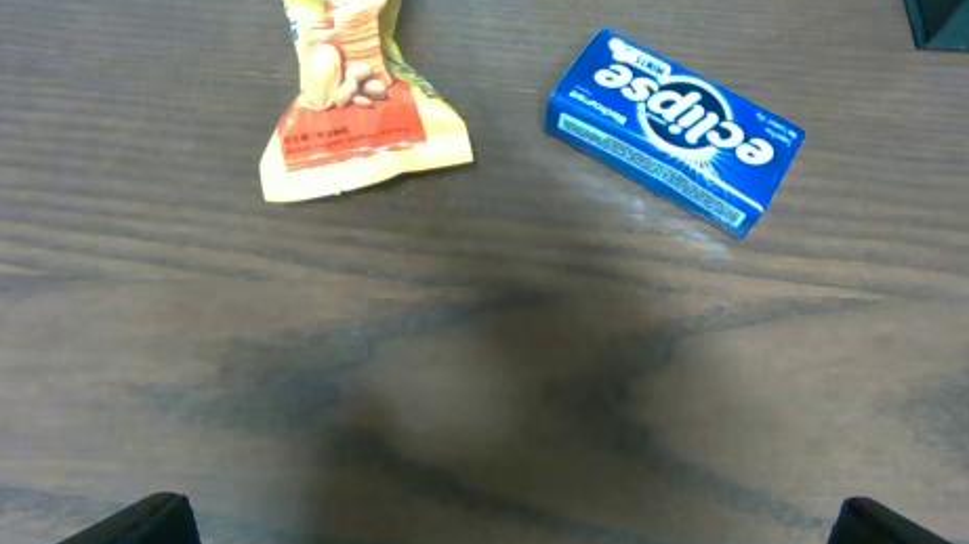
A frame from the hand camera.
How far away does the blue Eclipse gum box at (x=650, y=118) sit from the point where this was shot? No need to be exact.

~22 cm

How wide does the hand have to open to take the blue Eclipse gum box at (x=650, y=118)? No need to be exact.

~4 cm

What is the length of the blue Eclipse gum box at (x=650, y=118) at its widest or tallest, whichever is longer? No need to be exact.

~8 cm

